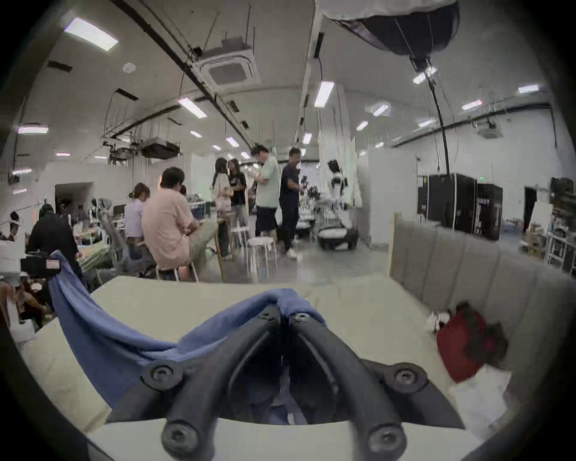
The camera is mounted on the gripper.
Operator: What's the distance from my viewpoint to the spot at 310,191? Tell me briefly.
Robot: Roughly 2.72 meters.
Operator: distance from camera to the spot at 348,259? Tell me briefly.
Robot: It's roughly 2.44 meters from the lens.
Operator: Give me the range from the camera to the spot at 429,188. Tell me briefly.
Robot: The spot at 429,188 sits about 3.05 meters away.
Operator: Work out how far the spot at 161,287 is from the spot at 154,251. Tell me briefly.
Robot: Somewhere around 0.46 meters.
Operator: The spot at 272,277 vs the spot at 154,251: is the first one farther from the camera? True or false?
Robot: true
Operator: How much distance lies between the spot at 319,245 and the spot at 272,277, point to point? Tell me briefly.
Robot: Around 1.46 meters.
